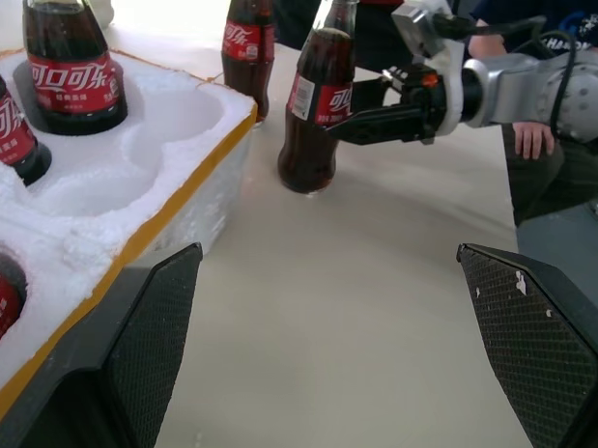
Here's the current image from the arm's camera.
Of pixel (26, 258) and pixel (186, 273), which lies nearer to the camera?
Pixel (186, 273)
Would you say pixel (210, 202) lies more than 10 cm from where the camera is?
Yes
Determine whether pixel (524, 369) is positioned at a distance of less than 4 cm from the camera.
No
